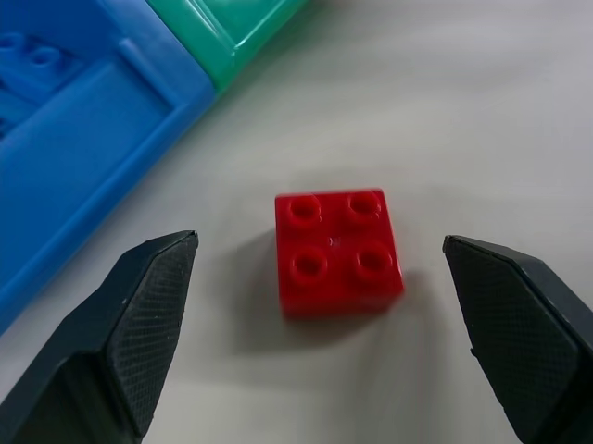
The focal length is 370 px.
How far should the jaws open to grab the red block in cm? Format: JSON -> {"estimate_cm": 3.2}
